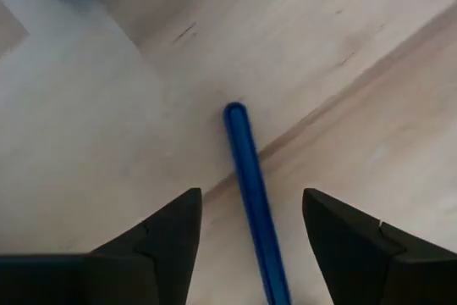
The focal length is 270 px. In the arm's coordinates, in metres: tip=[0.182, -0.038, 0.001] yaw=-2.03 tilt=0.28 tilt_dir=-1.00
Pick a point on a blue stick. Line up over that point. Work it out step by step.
Blue stick: at (253, 204)
Where the gripper would land: (252, 199)
Gap right in the picture ≈ 0.001 m
Gap up in the picture ≈ -0.002 m
Picture right, in the arm's axes = (cos(yaw), sin(yaw)) = (cos(-2.03), sin(-2.03)) = (-0.443, -0.896)
Picture up, in the arm's axes = (-sin(yaw), cos(yaw)) = (0.896, -0.443)
Move = gap right * picture right + gap up * picture up = 0.001 * (-0.443, -0.896) + (-0.002) * (0.896, -0.443) = (-0.002, 0.000) m
New position = tip + move = (0.182, -0.038) + (-0.002, 0.000) = (0.180, -0.038) m
Length of the move = sqrt((-0.002)^2 + 0.000^2) = 0.002 m
Lined up before moving (within 0.02 m)? 0.002 < 0.02, so yes
